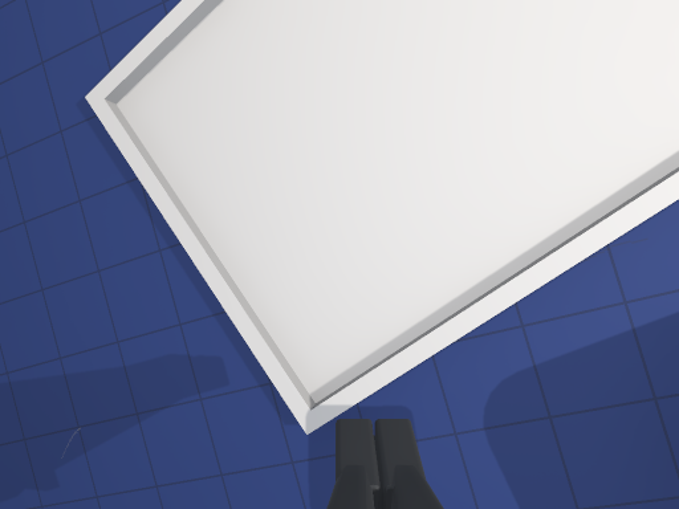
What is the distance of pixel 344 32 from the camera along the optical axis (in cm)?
17.1

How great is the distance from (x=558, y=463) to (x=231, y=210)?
176 mm

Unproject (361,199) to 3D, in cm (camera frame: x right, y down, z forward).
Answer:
(0.9, -2.4, 17.2)

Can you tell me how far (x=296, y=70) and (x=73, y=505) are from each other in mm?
254

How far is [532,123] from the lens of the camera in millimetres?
156

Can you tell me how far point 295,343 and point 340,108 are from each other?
0.350 ft

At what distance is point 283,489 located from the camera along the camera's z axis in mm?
188

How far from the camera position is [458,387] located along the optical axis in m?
0.169

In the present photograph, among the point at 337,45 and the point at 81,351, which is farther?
the point at 81,351

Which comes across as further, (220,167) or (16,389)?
(16,389)

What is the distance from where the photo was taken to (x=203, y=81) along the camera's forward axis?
0.614 feet

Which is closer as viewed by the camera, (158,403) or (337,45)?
(337,45)

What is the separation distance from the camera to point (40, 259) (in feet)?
0.707

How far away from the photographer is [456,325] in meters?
0.158

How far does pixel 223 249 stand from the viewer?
0.188 m

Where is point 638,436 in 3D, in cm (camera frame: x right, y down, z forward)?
(11.6, 7.1, 15.4)

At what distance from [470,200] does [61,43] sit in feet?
0.727
